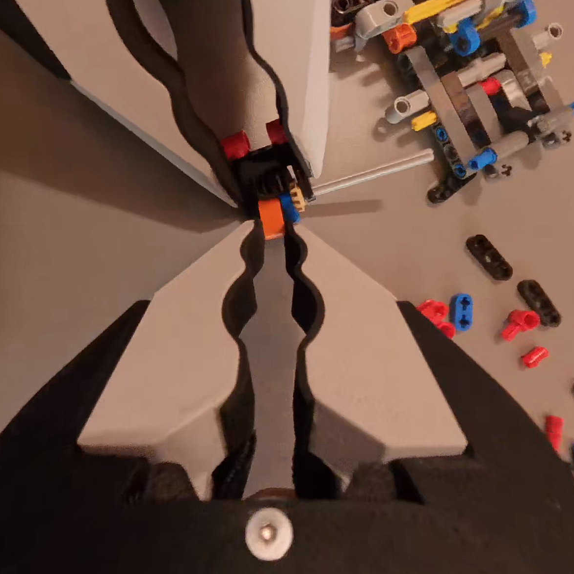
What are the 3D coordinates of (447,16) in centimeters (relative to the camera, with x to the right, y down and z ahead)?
(5.3, -9.0, 12.6)

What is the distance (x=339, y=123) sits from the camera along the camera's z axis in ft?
0.517

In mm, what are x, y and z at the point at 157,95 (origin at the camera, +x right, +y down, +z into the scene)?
(-35, -52, 103)

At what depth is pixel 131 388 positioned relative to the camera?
0.073m

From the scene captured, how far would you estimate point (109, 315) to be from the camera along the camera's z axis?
0.146 meters

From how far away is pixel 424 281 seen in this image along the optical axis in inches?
6.54

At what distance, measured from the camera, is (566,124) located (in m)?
0.157

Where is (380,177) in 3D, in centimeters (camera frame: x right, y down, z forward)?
(3.8, -4.6, 16.1)

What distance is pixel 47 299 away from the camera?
142 mm

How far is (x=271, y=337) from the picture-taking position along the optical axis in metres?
0.157

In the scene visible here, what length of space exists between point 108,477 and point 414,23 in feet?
0.576

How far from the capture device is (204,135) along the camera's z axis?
120 millimetres

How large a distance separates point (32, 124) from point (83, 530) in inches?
5.63

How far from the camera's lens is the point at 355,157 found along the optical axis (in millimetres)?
159
